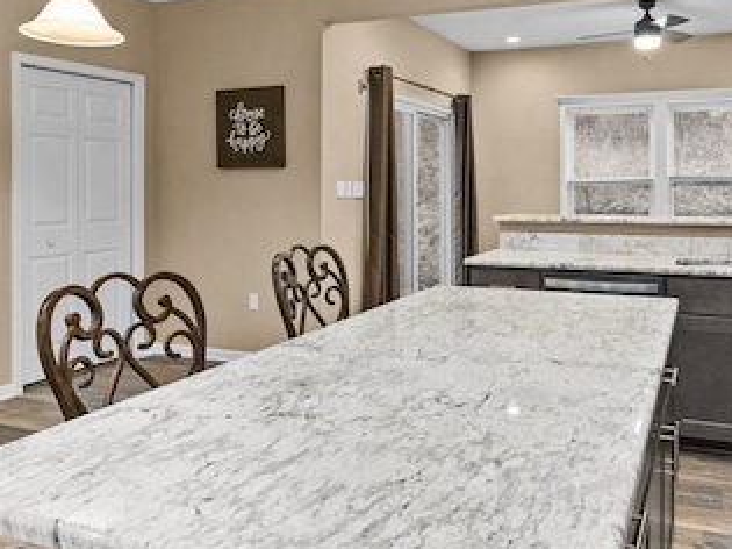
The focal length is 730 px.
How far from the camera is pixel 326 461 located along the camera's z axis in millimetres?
1044

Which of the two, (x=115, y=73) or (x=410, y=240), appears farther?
(x=410, y=240)

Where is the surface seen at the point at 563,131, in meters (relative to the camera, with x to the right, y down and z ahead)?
(1.95, -1.40, 6.88)

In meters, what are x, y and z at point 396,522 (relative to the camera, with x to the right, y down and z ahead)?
(0.04, 0.28, 0.85)

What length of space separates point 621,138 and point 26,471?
656 cm

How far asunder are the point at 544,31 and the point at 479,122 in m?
1.34

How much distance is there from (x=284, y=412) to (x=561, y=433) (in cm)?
47

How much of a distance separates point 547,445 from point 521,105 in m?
6.42

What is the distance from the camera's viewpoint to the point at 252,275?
5133mm

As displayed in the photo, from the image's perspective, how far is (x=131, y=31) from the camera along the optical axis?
16.9 ft

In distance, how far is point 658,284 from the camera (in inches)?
130

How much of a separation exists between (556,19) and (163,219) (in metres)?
3.42

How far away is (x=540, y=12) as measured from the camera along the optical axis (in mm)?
5383

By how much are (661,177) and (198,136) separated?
13.7 ft

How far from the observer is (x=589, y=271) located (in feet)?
11.4

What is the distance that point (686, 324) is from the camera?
10.7 feet

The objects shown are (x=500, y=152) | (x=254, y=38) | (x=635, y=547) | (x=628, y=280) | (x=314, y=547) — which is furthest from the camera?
(x=500, y=152)

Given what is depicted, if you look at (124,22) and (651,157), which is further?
(651,157)

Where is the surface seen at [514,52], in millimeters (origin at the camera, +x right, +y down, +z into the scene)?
(1493, -2215, 6985)

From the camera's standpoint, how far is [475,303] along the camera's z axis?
2317 mm

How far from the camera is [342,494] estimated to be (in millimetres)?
931

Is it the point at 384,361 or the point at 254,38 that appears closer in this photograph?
the point at 384,361

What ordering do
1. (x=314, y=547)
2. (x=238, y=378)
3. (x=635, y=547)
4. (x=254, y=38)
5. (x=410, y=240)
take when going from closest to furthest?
(x=314, y=547) → (x=635, y=547) → (x=238, y=378) → (x=254, y=38) → (x=410, y=240)
